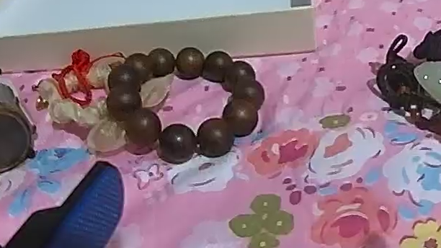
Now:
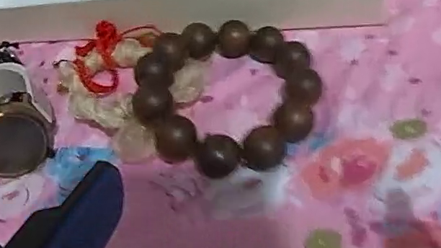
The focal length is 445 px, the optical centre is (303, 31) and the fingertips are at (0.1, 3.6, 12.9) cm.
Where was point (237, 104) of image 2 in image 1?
[193, 111]
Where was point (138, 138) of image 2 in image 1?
[111, 133]
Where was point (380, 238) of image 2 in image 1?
[313, 198]
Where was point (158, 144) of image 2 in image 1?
[128, 135]
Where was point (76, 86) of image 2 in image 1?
[55, 98]
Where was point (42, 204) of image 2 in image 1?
[35, 199]
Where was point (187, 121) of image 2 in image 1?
[153, 113]
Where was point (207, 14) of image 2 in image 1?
[167, 41]
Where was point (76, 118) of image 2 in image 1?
[55, 123]
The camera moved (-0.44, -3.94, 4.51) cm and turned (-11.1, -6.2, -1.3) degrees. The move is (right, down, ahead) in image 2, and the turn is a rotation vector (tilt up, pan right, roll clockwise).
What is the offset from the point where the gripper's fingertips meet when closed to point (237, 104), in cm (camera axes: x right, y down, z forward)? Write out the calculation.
Match in image 1: (193, 111)
Lens distortion: small
Without the rotation = (193, 111) rotated by (11.1, 6.2, 1.3) degrees = (244, 21)
Disparity in y = 21 - 104 = -83 px
Pixels from centre = 21 - 31 = -10 px
Depth = (focal length * move down - pixels from centre * move ahead) / disparity = (445 * (-3.94) - (-10) * 4.51) / (-83) = (-1753.3 - (-45.1)) / (-83) = -1708.2 / (-83) = 20.6 cm
Right of the camera = (x - centre x) * depth / focal length = (237 - 303) * 20.6 / 445 = -3.1 cm
Down from the camera = (y - centre y) * depth / focal length = (104 - 31) * 20.6 / 445 = 3.4 cm
From the fingertips = (right, down, depth) - fingertips = (-3.1, 3.4, 20.6) - (0.1, 3.6, 12.9) = (-3.2, -0.2, 7.7) cm
Between the fingers? no
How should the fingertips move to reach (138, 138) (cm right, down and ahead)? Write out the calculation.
Match in image 1: (111, 133)
Lens distortion: noticeable, but triangulation still works here
Without the rotation = (111, 133) rotated by (11.1, 6.2, 1.3) degrees = (168, 39)
Disparity in y = 39 - 138 = -99 px
Pixels from centre = 39 - 31 = 8 px
Depth = (focal length * move down - pixels from centre * move ahead) / disparity = (445 * (-3.94) - 8 * 4.51) / (-99) = (-1753.3 - 36.08) / (-99) = -1789.38 / (-99) = 18.1 cm
Right of the camera: about -7.2 cm
Down from the camera: about 4.7 cm
From the fingertips = (right, down, depth) - fingertips = (-7.2, 4.7, 18.1) - (0.1, 3.6, 12.9) = (-7.3, 1.1, 5.2) cm
Between the fingers? no
